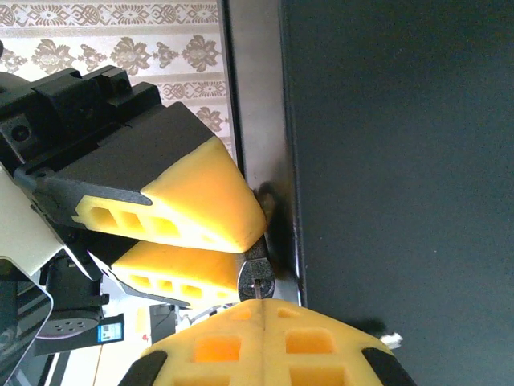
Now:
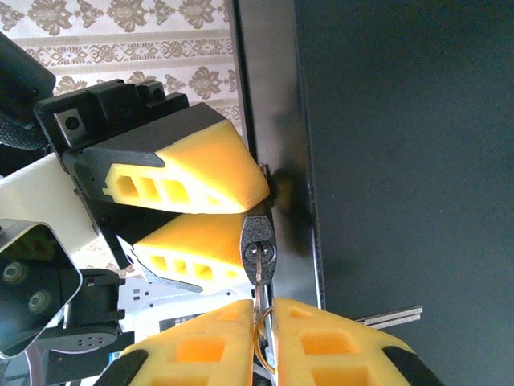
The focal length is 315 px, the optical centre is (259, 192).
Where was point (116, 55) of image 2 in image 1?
[101, 17]
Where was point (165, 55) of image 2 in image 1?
[157, 20]
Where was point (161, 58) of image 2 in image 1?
[153, 23]
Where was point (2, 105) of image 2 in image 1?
out of view
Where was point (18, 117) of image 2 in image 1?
out of view
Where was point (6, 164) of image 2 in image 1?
out of view
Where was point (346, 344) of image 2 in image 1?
on the gripper
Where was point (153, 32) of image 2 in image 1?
out of view
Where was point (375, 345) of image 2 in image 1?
on the gripper
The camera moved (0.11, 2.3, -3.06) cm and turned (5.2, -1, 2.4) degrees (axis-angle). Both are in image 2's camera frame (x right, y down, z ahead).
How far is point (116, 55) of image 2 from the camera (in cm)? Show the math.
In image 1: (101, 17)
Lens distortion: small
With the camera's turn undone = (101, 17) rotated by (-5.2, 1, -2.4) degrees = (108, 60)
Parallax in x = 108 - 116 = -8 px, too small to triangulate
Estimated depth ≈ 62.1 cm
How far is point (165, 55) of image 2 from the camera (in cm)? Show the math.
In image 1: (157, 20)
Lens distortion: small
With the camera's turn undone = (157, 20) rotated by (-5.2, 1, -2.4) degrees = (161, 60)
Parallax in y = 60 - 55 = 5 px, too small to triangulate
Estimated depth ≈ 64.4 cm
